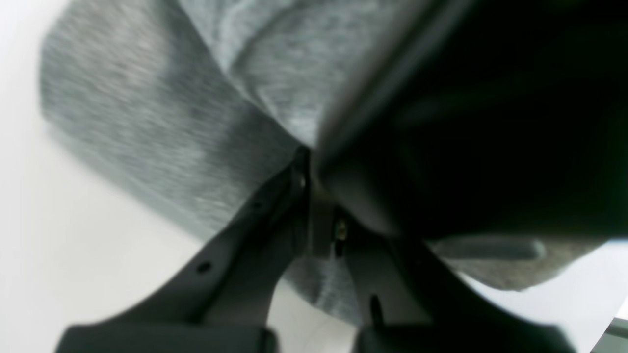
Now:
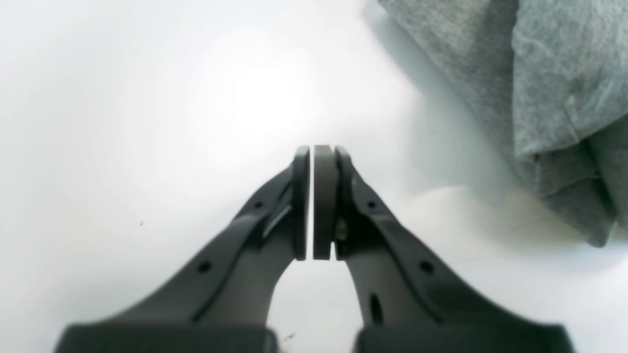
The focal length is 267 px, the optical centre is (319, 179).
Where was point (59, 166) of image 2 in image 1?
out of view
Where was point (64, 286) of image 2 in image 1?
out of view
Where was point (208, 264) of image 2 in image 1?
on the gripper
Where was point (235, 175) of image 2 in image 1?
out of view
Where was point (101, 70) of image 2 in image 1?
out of view
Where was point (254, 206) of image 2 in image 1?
on the gripper
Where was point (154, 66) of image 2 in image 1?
out of view
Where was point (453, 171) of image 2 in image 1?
hidden
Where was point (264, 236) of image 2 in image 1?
on the gripper
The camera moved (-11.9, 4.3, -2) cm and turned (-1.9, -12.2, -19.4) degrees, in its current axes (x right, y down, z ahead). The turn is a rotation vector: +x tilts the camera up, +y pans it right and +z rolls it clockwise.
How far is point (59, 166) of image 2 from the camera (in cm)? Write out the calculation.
In image 1: out of view, so can't triangulate
Estimated depth ≈ 19.0 cm
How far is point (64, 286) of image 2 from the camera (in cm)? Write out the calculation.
In image 1: out of view, so can't triangulate
Estimated depth ≈ 18.0 cm
